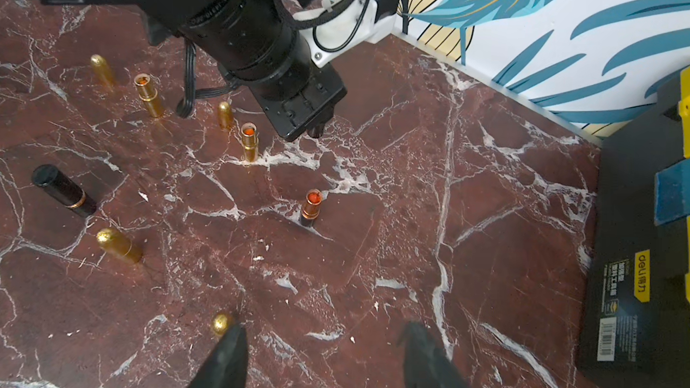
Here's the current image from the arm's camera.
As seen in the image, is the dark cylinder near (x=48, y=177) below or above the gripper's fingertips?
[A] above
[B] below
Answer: A
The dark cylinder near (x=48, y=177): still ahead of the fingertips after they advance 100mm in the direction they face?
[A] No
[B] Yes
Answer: B
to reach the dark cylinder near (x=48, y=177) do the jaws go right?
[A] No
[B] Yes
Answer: A
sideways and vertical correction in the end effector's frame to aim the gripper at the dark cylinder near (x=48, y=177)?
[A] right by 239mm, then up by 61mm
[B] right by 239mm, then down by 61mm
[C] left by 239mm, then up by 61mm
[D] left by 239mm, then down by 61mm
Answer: D
